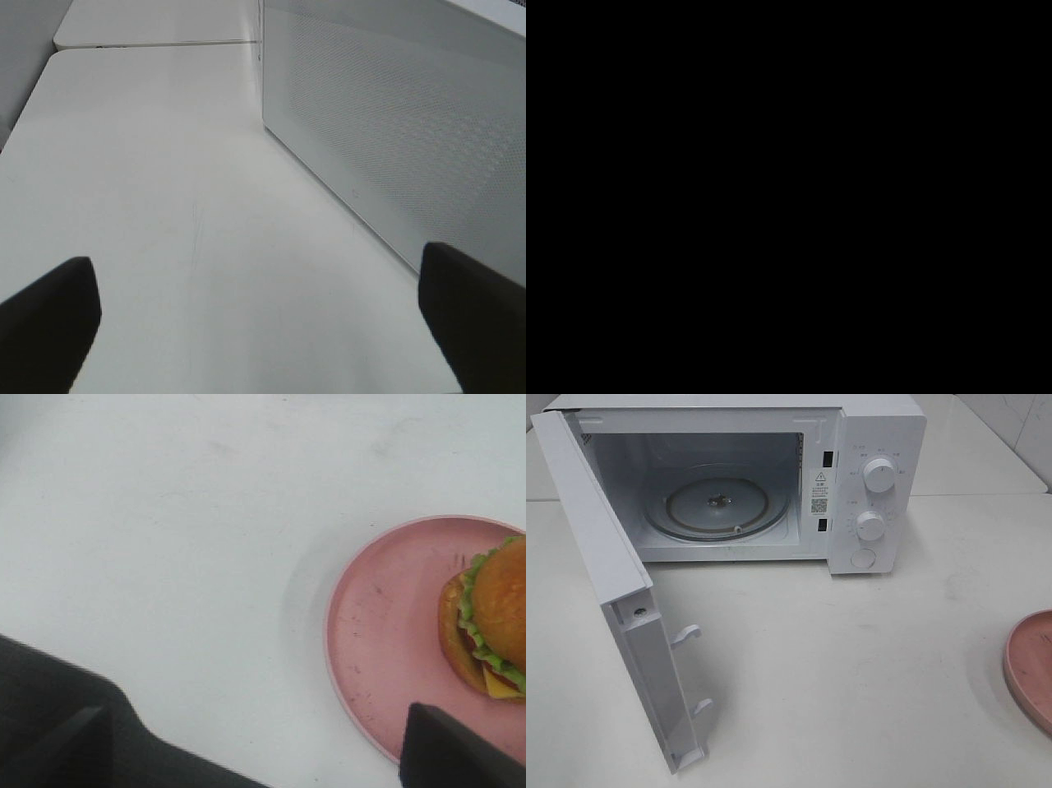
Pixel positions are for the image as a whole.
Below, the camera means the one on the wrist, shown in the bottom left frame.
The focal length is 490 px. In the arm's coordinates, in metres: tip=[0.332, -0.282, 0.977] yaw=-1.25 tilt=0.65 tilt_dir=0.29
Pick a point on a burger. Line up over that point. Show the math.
Burger: at (516, 613)
Going straight down, the gripper lands at: (242, 754)
Offset right in the image ≈ 0.162 m
Offset up in the image ≈ 0.080 m
Image right, in the arm's axes = (cos(yaw), sin(yaw)) = (cos(-1.25), sin(-1.25)) = (0.315, -0.949)
Image up, in the arm's axes = (-sin(yaw), cos(yaw)) = (0.949, 0.315)
Move = offset right · image right + offset up · image up = 0.162 · (0.315, -0.949) + 0.080 · (0.949, 0.315) = (0.127, -0.129) m
New position = tip + move = (0.332, -0.282) + (0.127, -0.129) = (0.459, -0.411) m
Distance to move = √(0.127² + (-0.129)²) = 0.181 m
Lined up to begin with (within 0.02 m)? 0.181 ≥ 0.02, so no
